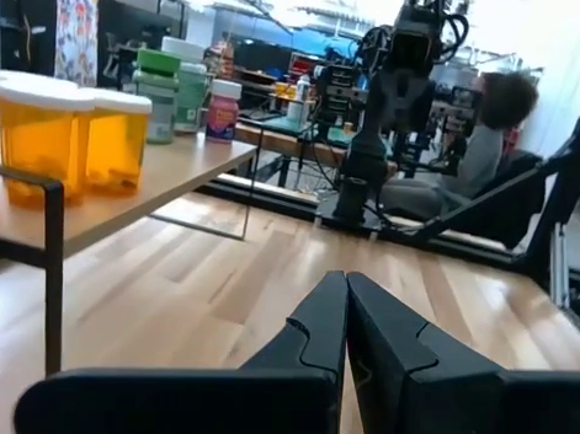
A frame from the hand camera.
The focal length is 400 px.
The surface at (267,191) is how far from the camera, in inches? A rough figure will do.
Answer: It's roughly 33 in from the lens.
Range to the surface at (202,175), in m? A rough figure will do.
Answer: The surface at (202,175) sits about 0.39 m away.
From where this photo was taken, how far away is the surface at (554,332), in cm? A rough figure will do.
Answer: 53 cm or so.
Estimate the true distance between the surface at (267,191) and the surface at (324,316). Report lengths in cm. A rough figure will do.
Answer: My estimate is 77 cm.
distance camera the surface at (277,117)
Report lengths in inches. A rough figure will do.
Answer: That's 85 in.
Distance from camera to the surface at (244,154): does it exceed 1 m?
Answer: no
